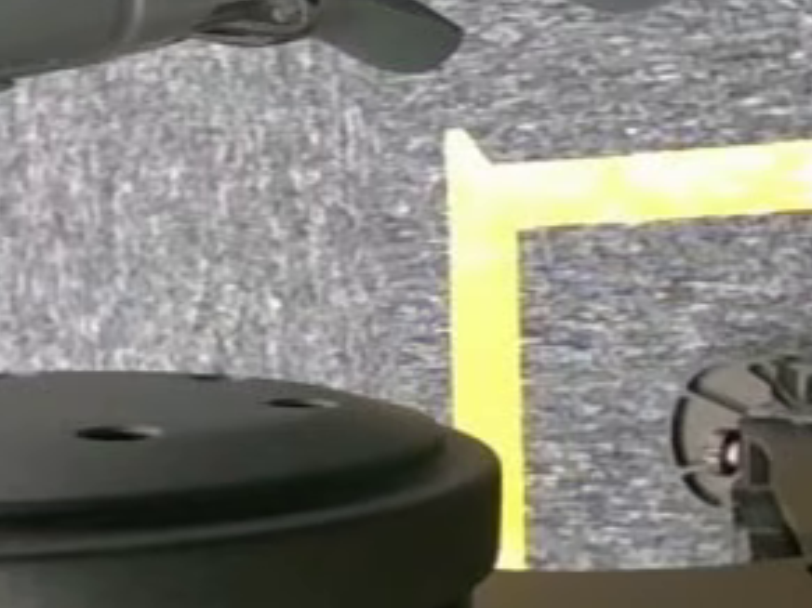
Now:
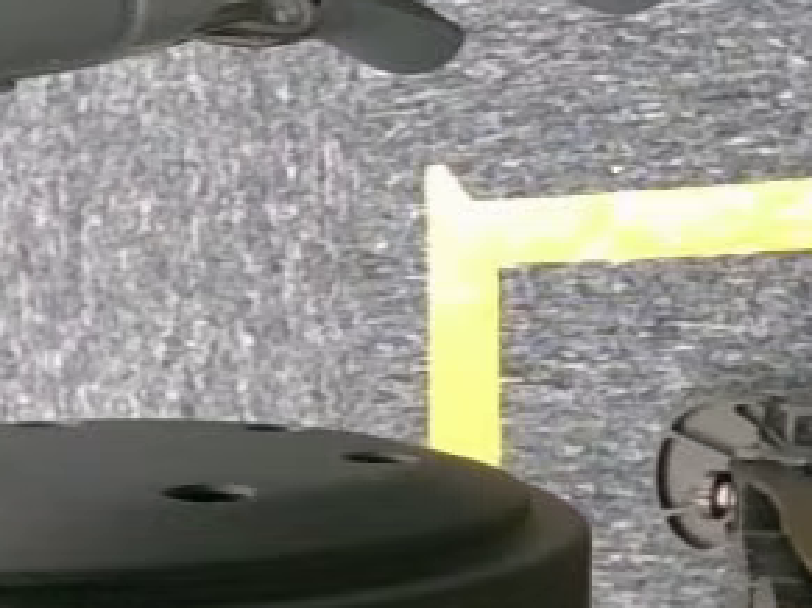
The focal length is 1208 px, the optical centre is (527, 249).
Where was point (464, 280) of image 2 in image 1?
[484, 243]
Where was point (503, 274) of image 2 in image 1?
[522, 237]
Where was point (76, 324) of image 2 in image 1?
[111, 290]
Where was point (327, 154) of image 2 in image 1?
[349, 120]
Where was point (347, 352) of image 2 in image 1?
[371, 315]
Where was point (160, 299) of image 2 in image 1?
[191, 264]
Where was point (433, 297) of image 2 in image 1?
[454, 260]
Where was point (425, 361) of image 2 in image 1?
[447, 322]
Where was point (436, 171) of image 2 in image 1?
[455, 135]
